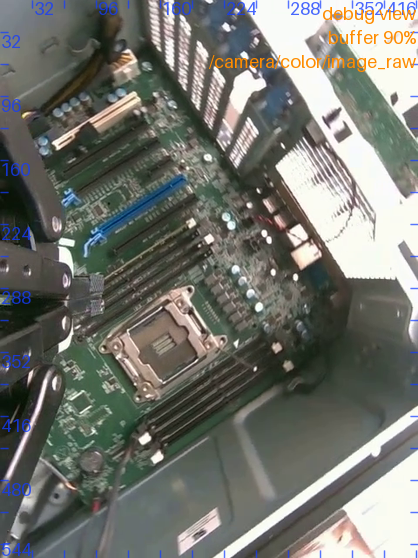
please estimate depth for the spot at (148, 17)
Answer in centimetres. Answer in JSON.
{"estimate_cm": 27.6}
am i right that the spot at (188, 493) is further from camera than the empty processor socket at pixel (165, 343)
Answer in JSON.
{"estimate": false}
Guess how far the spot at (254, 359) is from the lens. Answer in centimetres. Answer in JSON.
{"estimate_cm": 32.5}
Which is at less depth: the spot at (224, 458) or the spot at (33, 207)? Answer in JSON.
{"estimate": "spot at (33, 207)"}
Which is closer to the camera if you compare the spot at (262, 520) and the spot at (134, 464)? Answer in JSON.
{"estimate": "spot at (262, 520)"}
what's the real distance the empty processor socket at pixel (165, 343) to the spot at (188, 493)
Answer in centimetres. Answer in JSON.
{"estimate_cm": 12.2}
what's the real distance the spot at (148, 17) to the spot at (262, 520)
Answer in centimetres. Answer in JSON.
{"estimate_cm": 36.1}
